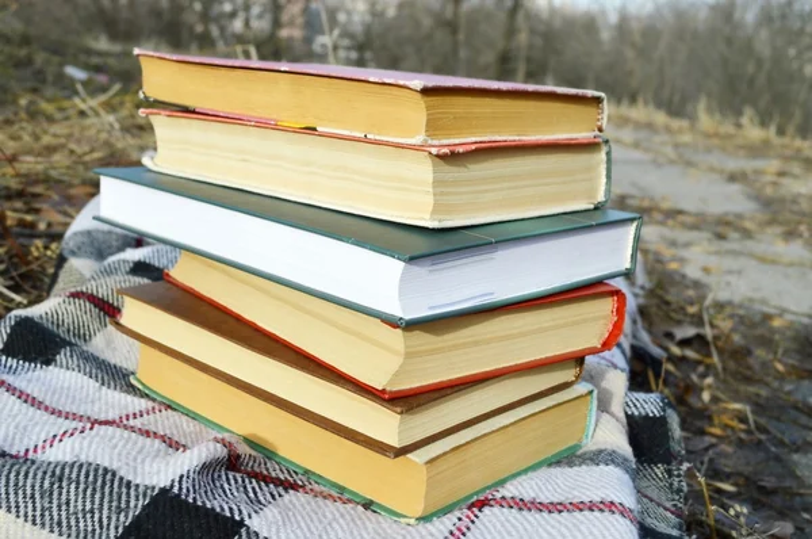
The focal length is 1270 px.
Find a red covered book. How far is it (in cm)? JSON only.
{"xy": [385, 169], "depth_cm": 58.3}
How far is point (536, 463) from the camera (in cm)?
65.1
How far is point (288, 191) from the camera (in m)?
0.632
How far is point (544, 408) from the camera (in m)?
0.644
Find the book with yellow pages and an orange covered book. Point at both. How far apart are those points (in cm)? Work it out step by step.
Book with yellow pages: at (370, 98), depth ≈ 57.9 cm
Orange covered book: at (413, 344), depth ≈ 57.0 cm
Gap in the image plane ≈ 11.4 cm
Depth gap = 57.9 − 57.0 = 0.9 cm
Distance = √(gap in the image plane² + depth gap²) = √(11.4² + 0.9²) = 11.4 cm
